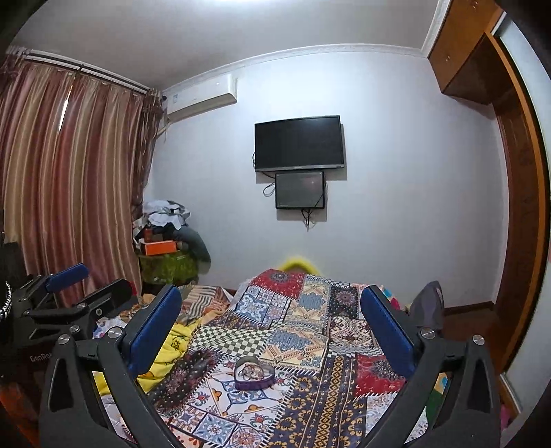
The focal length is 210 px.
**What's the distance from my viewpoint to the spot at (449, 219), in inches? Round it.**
I'd say 51 inches.

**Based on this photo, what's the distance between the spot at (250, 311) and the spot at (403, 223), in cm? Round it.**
Around 135 centimetres.

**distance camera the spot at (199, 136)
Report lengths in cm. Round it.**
Around 198 centimetres.

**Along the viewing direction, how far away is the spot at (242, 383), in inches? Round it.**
The depth is 15 inches.

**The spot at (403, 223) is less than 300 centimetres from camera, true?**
Yes

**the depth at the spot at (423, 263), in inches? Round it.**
The camera is 55 inches from the spot at (423, 263).

